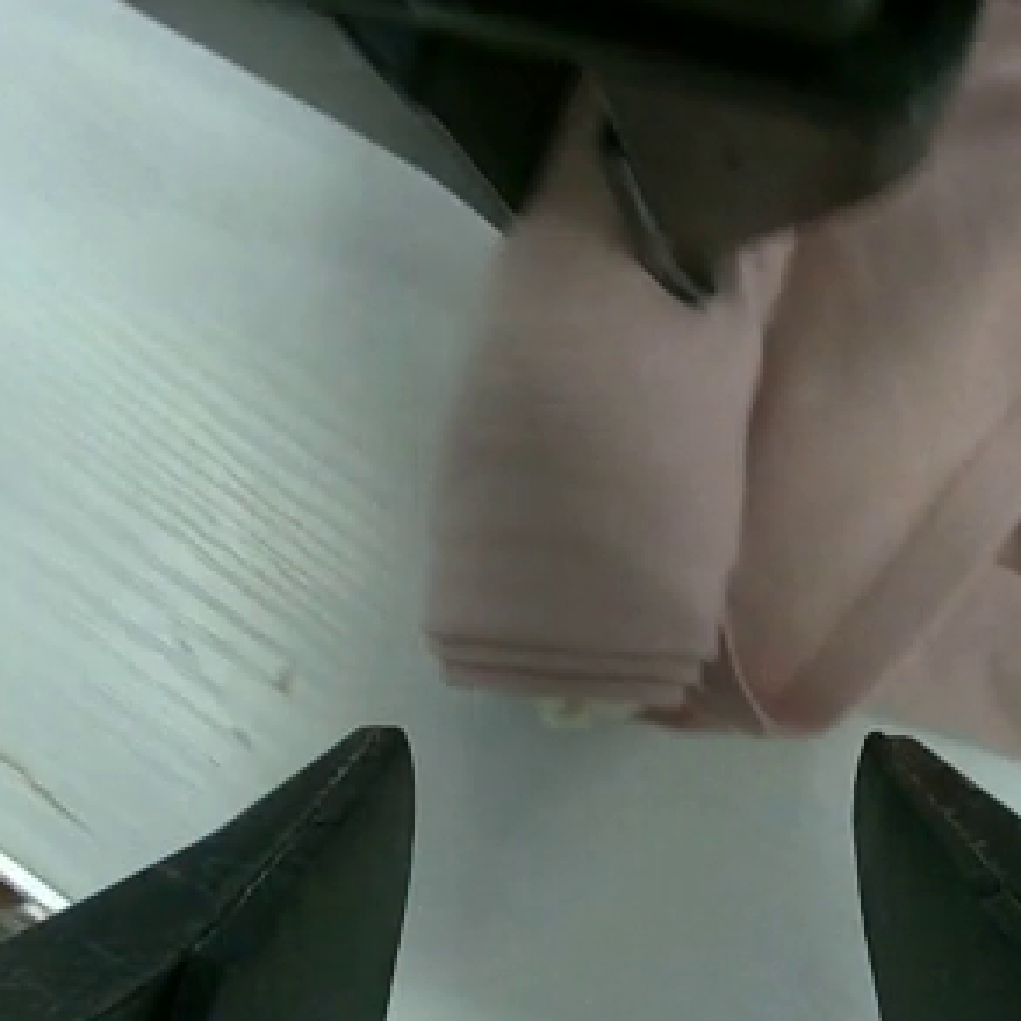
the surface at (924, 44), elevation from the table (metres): 0.101
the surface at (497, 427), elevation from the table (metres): 0.030
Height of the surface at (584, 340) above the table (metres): 0.031
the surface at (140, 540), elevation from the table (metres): 0.000
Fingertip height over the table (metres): 0.031
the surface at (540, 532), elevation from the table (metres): 0.031
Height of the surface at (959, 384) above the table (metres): 0.016
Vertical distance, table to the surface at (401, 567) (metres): 0.000
